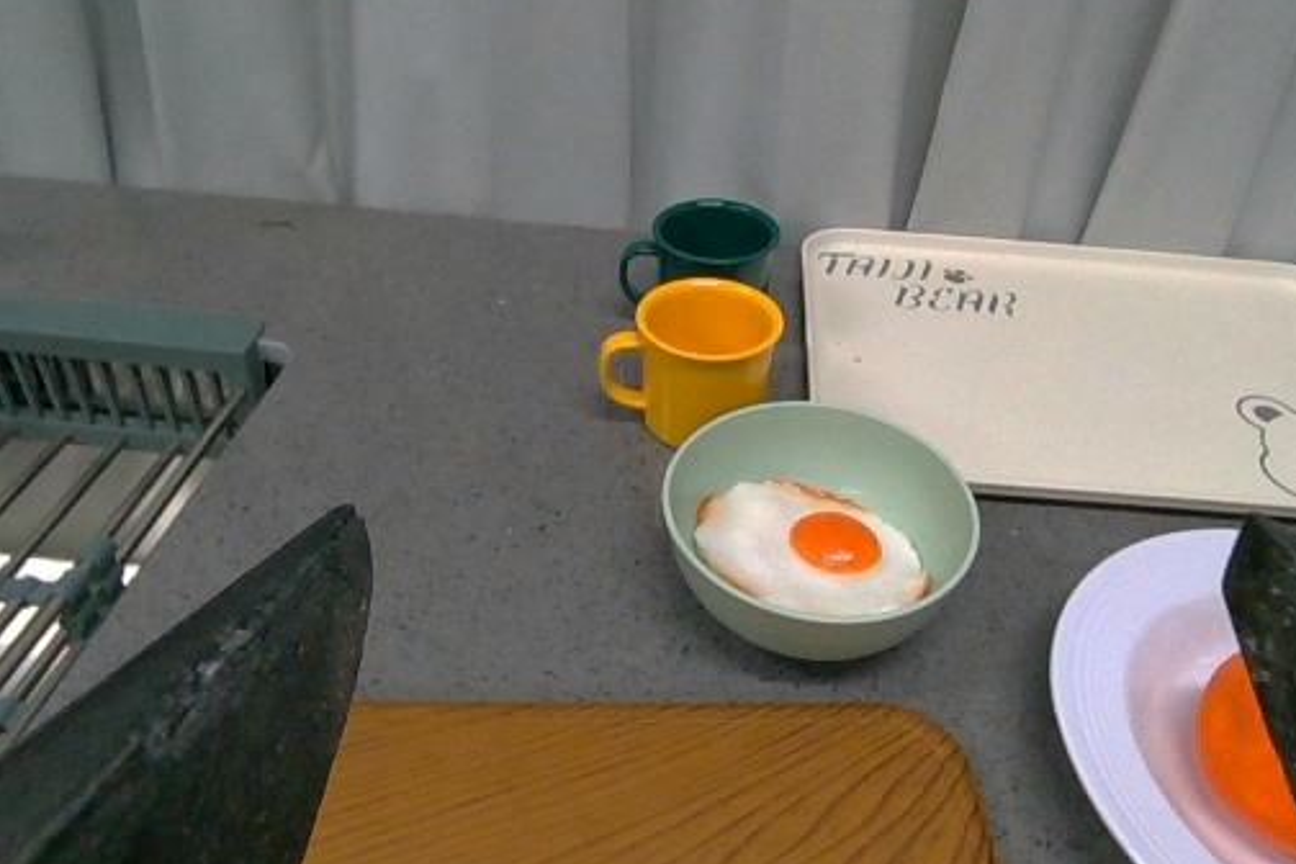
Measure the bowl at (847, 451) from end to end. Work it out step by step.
True size ≈ 13.1 cm
Edges: (669, 531), (978, 531)
Size in the image = 978 - 669 = 309 px
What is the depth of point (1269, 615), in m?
0.093
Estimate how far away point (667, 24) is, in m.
0.679
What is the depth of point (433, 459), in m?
0.534
